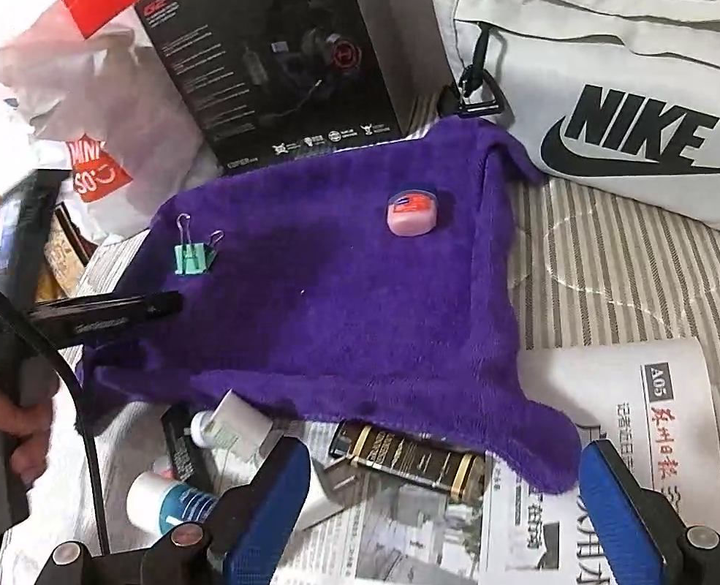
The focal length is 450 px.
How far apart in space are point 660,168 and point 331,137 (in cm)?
30.2

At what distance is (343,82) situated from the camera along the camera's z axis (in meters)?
0.38

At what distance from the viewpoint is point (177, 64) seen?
1.253ft

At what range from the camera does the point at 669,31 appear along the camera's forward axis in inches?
7.05

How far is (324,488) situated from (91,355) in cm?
23.5

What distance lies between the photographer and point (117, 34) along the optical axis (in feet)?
1.30

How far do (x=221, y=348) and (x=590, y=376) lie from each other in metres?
0.24

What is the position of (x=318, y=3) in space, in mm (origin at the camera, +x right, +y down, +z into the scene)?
(-45, -239, 318)

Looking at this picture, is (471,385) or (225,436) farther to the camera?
(225,436)

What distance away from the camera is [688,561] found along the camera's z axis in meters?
0.05

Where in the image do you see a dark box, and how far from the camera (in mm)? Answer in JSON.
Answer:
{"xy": [411, 460], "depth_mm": 205}

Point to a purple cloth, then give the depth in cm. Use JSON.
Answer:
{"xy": [327, 299], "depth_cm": 30.2}

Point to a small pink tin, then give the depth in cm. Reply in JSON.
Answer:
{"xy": [412, 213], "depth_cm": 29.9}

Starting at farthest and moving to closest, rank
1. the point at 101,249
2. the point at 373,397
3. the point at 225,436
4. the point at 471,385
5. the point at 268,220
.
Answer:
the point at 101,249 > the point at 268,220 > the point at 225,436 > the point at 373,397 > the point at 471,385

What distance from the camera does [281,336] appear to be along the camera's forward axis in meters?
0.30

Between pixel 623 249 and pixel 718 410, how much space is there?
11.9cm

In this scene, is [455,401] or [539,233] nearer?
[455,401]

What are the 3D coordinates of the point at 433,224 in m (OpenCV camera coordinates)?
(0.049, -0.047, 0.300)

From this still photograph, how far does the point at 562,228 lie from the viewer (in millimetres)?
274

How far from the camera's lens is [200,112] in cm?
42.8
